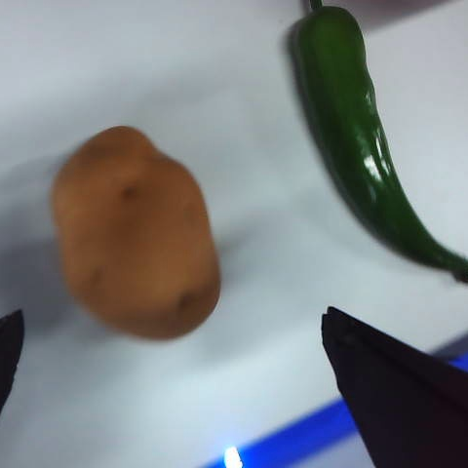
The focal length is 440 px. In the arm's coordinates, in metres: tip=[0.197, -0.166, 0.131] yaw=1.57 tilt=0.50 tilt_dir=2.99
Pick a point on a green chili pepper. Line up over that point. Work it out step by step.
Green chili pepper: pixel (329, 46)
Where the gripper would land: (167, 328)
Gap right in the picture: about 0.082 m
Gap up in the picture: about 0.134 m
Picture right, in the arm's axes = (cos(yaw), sin(yaw)) = (cos(1.57), sin(1.57)) = (0.001, 1.000)
Picture up, in the arm's axes = (-sin(yaw), cos(yaw)) = (-1.000, 0.001)
Move = gap right * picture right + gap up * picture up = 0.082 * (0.001, 1.000) + 0.134 * (-1.000, 0.001) = (-0.134, 0.082) m
New position = tip + move = (0.197, -0.166) + (-0.134, 0.082) = (0.063, -0.084) m
Length of the move = sqrt((-0.134)^2 + 0.082^2) = 0.157 m
Lined up already (within 0.02 m)? 0.157 >= 0.02, so no
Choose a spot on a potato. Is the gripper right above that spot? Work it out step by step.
Potato: pixel (140, 262)
Where the gripper would land: (167, 328)
Gap right in the picture: about -0.010 m
Gap up in the picture: about 0.025 m
Picture right, in the arm's axes = (cos(yaw), sin(yaw)) = (cos(1.57), sin(1.57)) = (0.001, 1.000)
Picture up, in the arm's axes = (-sin(yaw), cos(yaw)) = (-1.000, 0.001)
Move = gap right * picture right + gap up * picture up = -0.010 * (0.001, 1.000) + 0.025 * (-1.000, 0.001) = (-0.025, -0.010) m
New position = tip + move = (0.197, -0.166) + (-0.025, -0.010) = (0.172, -0.176) m
Length of the move = sqrt((-0.025)^2 + (-0.010)^2) = 0.027 m
Lined up (within 0.02 m)? 0.027 >= 0.02, so no
